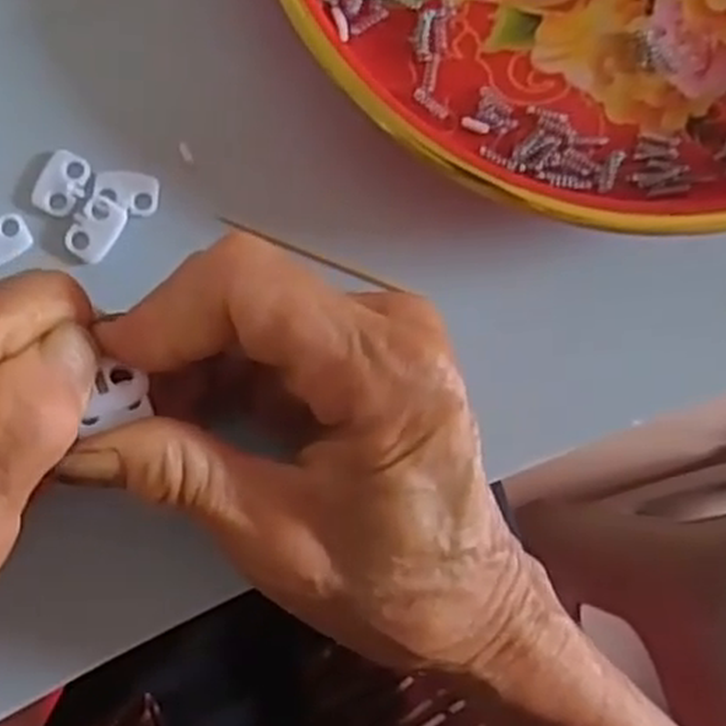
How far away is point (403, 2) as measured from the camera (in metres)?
0.279

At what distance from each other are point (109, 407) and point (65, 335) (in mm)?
20

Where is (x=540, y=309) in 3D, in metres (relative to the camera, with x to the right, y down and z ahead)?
(0.053, -0.015, 0.304)

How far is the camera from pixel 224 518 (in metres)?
0.203

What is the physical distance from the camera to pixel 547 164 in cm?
28.0

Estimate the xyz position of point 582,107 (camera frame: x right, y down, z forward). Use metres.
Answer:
(0.061, -0.072, 0.285)

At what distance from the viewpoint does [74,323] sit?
0.654 feet

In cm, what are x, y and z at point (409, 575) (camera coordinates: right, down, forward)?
(0.9, 4.7, 20.6)

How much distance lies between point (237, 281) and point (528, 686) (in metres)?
0.118

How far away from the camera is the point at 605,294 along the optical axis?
304 mm

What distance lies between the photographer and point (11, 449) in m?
0.179

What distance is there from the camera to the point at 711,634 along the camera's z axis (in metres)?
0.710

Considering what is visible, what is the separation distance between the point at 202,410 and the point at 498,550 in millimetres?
79

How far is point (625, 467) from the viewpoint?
1.075m

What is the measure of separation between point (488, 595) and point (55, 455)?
0.339ft

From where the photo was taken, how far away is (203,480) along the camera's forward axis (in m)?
0.204
